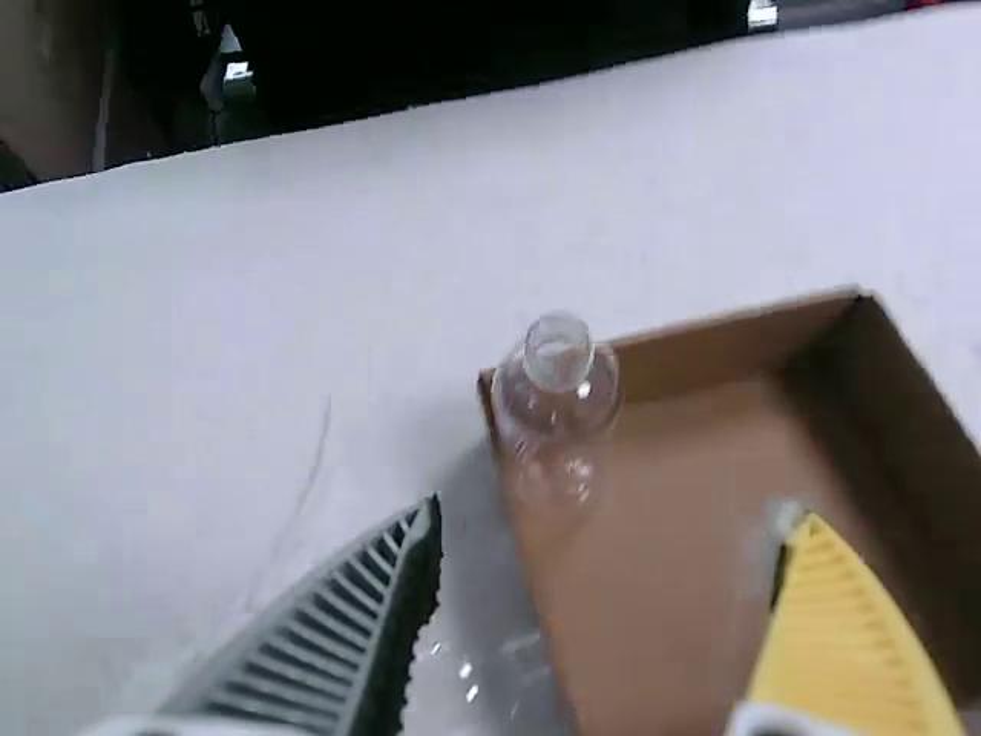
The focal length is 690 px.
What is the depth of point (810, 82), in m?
0.425
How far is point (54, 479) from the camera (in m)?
0.296
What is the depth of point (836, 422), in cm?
29.4
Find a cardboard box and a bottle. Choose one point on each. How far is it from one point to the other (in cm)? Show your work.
Cardboard box: at (761, 410), depth: about 29.4 cm
Bottle: at (557, 397), depth: about 20.4 cm
Gap in the image plane: about 9.5 cm
Depth gap = 29.4 - 20.4 = 9.0 cm
Distance = sqrt(gap in the image plane^2 + depth gap^2) = sqrt(9.5^2 + 9.0^2) = 13.1 cm
